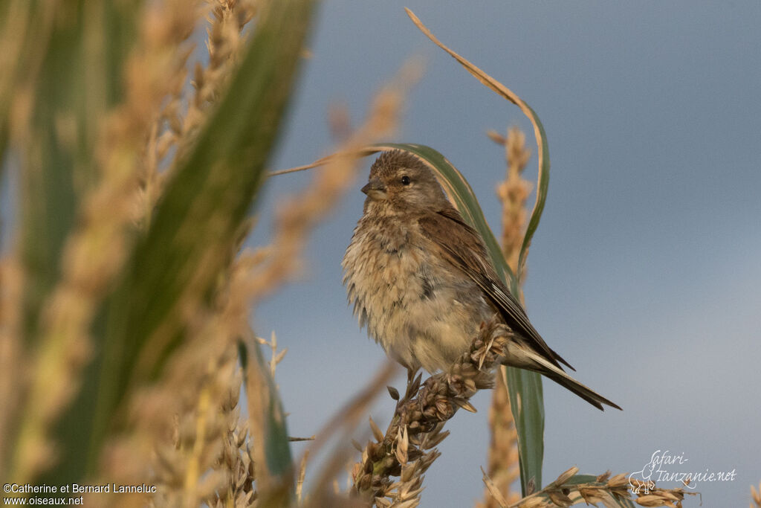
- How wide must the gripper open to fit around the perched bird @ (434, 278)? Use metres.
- Around 0.056m across.
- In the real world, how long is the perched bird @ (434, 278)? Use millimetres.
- close to 123mm
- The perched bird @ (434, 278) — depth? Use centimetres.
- Looks like 41.5cm.
